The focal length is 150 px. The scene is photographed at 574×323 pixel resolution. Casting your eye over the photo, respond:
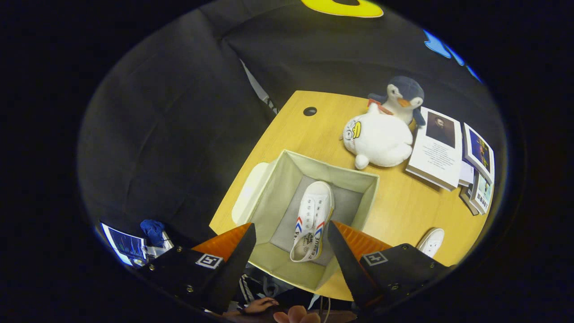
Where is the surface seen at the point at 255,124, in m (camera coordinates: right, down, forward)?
(-0.239, -0.330, 0.926)

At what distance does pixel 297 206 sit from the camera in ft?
1.335

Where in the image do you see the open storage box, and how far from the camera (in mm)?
(354, 179), 280 mm

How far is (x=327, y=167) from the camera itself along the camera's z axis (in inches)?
11.36

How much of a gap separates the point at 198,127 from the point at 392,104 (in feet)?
2.867

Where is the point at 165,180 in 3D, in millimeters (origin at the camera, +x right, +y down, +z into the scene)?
(-727, 87, 620)

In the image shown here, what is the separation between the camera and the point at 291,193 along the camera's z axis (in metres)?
0.400

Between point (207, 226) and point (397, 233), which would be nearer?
point (397, 233)

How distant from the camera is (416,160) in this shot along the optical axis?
268 millimetres

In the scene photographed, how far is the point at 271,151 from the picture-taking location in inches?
21.49

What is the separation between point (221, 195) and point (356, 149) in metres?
0.952

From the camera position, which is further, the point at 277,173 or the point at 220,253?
the point at 277,173

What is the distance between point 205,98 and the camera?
24.24 inches

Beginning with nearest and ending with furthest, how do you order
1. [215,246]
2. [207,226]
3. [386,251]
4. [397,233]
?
[386,251] < [215,246] < [397,233] < [207,226]

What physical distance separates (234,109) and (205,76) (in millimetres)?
311

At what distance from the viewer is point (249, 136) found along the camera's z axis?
93.5cm

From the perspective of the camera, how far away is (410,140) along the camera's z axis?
27.9 centimetres

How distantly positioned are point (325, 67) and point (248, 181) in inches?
24.85

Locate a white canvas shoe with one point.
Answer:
[312,220]
